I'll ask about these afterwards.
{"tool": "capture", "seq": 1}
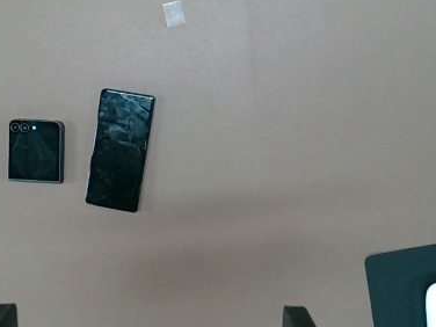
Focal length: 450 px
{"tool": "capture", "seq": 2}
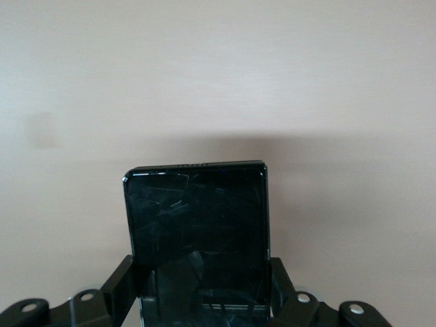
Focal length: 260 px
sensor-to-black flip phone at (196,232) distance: 13.0 cm.
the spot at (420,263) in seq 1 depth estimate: 62.7 cm.
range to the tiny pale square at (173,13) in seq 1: 56.9 cm.
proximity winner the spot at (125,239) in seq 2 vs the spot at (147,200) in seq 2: The spot at (147,200) in seq 2.
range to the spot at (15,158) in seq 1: 57.9 cm.
